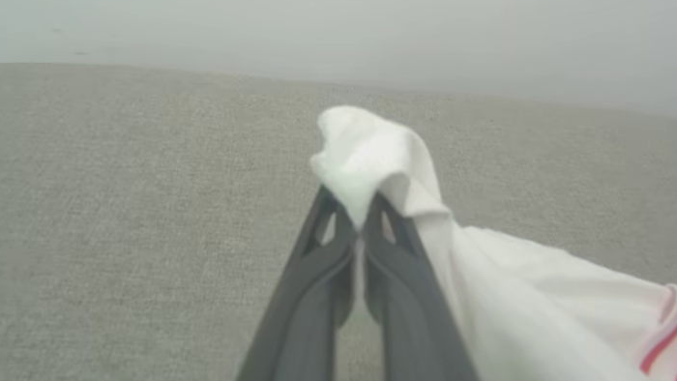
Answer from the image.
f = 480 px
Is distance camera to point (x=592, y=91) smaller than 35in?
Yep
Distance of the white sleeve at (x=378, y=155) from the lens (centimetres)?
8.9cm
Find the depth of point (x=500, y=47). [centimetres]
57.7cm
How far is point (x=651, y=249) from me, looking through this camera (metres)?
0.280m
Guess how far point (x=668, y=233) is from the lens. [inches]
11.5in
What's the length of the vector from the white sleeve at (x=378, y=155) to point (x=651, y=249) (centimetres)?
27.0cm
